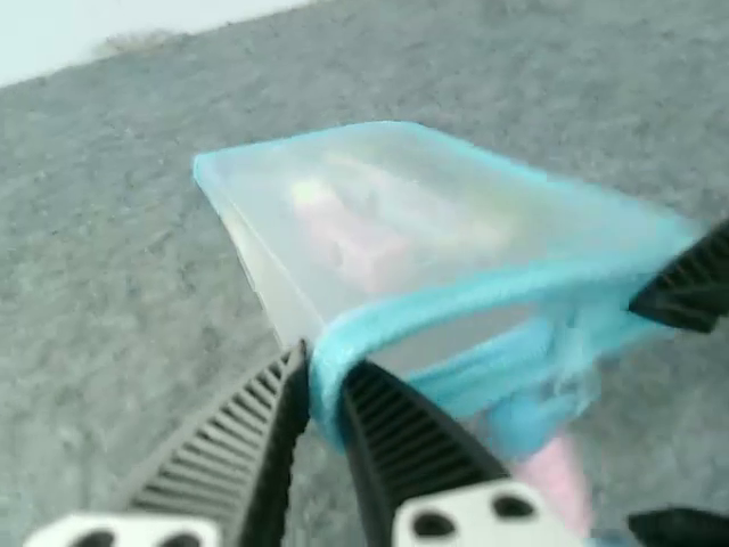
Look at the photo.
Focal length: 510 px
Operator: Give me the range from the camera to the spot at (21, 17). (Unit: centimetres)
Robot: Somewhere near 37 centimetres.
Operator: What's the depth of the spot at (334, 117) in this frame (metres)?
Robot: 0.33 metres, roughly.
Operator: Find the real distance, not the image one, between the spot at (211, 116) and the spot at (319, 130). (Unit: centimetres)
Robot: Best guess: 7 centimetres.
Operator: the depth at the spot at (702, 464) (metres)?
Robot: 0.20 metres or so.
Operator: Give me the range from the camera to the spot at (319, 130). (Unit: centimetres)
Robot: Roughly 32 centimetres.
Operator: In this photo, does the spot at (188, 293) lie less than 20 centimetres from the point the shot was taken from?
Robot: No
